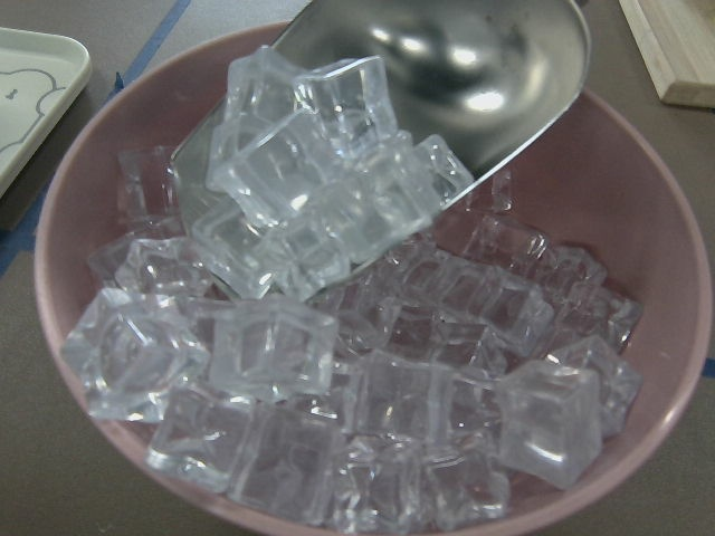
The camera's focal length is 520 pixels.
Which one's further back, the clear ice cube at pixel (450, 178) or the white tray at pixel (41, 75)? The white tray.
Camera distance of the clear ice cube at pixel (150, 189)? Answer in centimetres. 18.5 centimetres.
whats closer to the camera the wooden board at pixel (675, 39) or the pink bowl The pink bowl.
